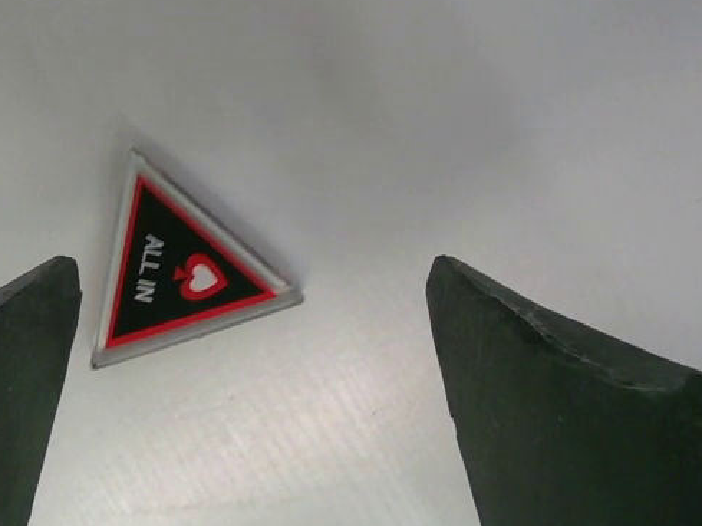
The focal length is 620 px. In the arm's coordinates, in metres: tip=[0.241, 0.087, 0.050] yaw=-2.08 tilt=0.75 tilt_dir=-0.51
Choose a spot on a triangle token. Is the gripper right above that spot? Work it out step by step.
Triangle token: pixel (194, 283)
Where the gripper would land: (255, 230)
Gap right in the image: about -0.019 m
Gap up in the image: about -0.016 m
Image right, in the arm's axes = (cos(yaw), sin(yaw)) = (cos(-2.08), sin(-2.08)) = (-0.487, -0.873)
Image up, in the arm's axes = (-sin(yaw), cos(yaw)) = (0.873, -0.487)
Move = gap right * image right + gap up * image up = -0.019 * (-0.487, -0.873) + (-0.016) * (0.873, -0.487) = (-0.005, 0.024) m
Goal = tip + move = (0.241, 0.087) + (-0.005, 0.024) = (0.236, 0.111) m
Length of the move = sqrt((-0.005)^2 + 0.024^2) = 0.025 m
Lined up (within 0.02 m)? 0.025 >= 0.02, so no
